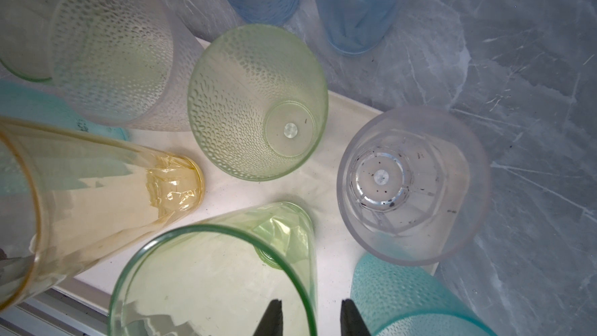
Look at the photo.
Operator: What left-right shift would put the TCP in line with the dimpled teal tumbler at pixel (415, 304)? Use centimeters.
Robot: 5.0 centimeters right
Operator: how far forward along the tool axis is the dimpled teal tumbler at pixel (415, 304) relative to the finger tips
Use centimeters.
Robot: 1.2 centimeters
